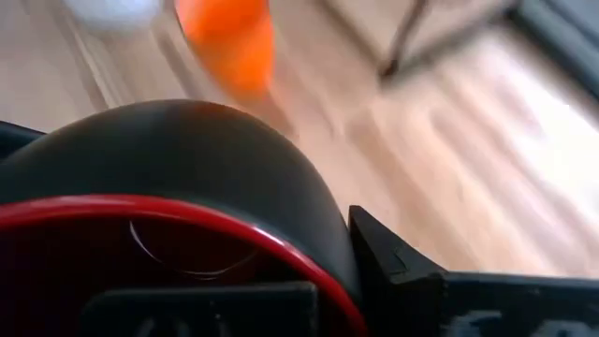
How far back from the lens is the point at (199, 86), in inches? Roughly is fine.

roughly 15in

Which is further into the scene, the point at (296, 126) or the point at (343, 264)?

the point at (296, 126)

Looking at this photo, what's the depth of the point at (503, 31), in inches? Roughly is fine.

roughly 16in

